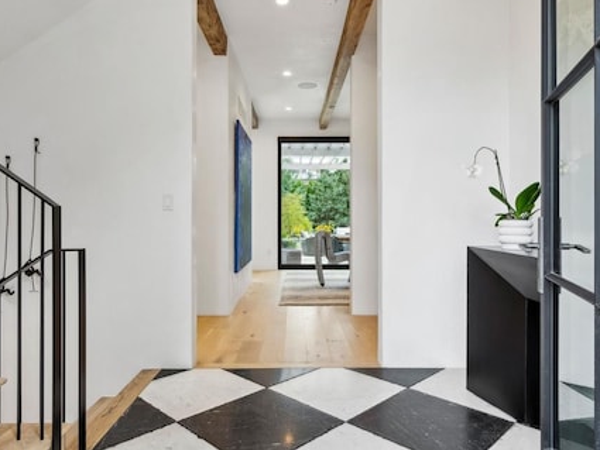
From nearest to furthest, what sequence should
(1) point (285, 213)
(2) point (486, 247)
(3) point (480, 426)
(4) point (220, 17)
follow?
(3) point (480, 426) → (2) point (486, 247) → (4) point (220, 17) → (1) point (285, 213)

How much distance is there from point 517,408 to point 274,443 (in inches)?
41.7

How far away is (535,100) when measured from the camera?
2.37 metres

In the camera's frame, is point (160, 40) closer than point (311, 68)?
Yes

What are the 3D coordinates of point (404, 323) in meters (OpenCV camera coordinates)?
(0.64, 0.60, 2.75)

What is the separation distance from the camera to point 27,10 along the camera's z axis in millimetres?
2487

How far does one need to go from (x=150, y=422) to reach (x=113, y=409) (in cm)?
29

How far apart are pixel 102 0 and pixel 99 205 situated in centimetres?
125

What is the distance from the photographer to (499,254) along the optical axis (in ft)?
6.76

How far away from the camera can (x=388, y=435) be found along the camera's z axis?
1867mm

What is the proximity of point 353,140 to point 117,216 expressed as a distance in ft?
8.19

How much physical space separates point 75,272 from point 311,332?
1812 mm

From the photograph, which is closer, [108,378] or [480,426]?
[480,426]

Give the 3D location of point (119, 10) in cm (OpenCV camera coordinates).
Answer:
(-110, -131, 268)

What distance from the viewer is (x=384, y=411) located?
2.10m

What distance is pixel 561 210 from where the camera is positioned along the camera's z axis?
1.29m

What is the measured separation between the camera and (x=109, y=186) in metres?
2.72

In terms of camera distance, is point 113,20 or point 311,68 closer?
point 113,20

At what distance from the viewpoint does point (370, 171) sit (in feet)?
14.5

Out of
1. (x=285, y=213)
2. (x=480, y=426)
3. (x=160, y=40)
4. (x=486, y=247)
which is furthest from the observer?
(x=285, y=213)

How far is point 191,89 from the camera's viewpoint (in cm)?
270

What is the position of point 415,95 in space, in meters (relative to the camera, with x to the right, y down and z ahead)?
(0.71, -0.80, 2.71)

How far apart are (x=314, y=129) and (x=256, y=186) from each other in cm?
145
